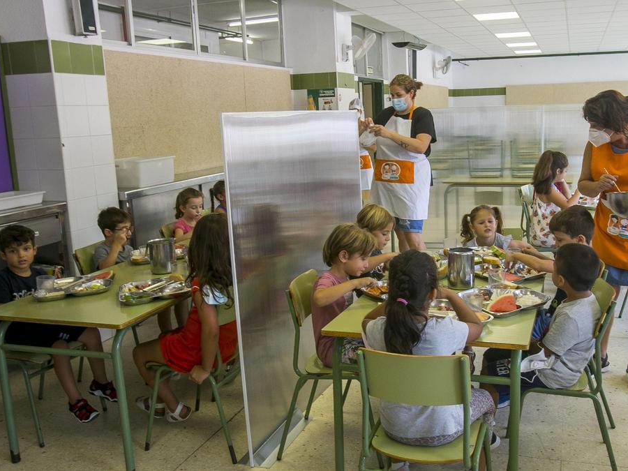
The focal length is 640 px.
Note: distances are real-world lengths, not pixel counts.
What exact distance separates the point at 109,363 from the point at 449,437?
8.56 ft

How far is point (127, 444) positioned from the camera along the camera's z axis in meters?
2.57

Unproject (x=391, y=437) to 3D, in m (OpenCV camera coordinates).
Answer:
(0.25, 0.64, 2.03)

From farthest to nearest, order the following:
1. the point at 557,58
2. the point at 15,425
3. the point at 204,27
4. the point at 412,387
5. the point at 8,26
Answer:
the point at 557,58 → the point at 204,27 → the point at 8,26 → the point at 15,425 → the point at 412,387

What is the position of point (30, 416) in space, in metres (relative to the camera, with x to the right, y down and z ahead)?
(-1.41, 0.90, 3.25)

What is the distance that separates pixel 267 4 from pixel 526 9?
10.5 feet

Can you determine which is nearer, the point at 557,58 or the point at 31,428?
the point at 31,428

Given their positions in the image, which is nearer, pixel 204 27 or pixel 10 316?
pixel 10 316

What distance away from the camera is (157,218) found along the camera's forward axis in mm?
4844

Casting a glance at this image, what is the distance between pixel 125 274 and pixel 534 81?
1472cm

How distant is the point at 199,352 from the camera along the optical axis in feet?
8.95

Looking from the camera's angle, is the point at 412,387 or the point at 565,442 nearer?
the point at 412,387

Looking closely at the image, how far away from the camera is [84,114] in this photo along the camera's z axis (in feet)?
14.0

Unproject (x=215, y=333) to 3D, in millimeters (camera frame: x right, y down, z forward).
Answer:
(-397, 397, 2602)

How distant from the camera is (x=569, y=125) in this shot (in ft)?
20.4

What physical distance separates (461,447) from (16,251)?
2.30 meters

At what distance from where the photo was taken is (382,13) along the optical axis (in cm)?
790

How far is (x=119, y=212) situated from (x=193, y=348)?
1248 millimetres

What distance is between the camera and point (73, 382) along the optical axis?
312cm

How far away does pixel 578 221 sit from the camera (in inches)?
110

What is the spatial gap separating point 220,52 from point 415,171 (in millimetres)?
3411

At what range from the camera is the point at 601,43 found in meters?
12.5

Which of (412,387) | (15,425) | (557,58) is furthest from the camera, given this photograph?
(557,58)
